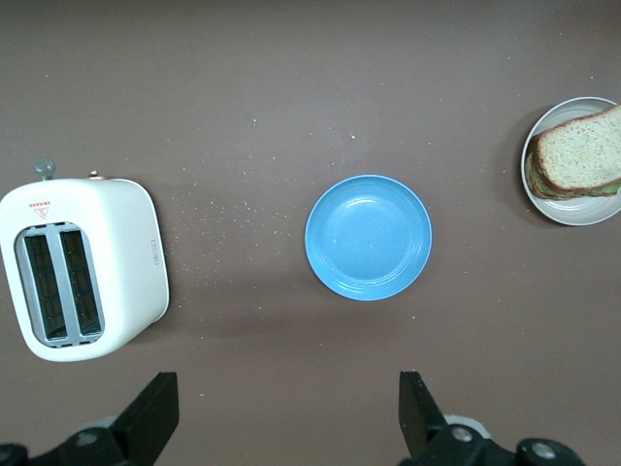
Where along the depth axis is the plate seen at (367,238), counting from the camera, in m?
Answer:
Roughly 0.603 meters
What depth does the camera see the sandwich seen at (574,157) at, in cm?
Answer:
Roughly 55.1 centimeters
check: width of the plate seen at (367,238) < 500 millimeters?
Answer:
Yes
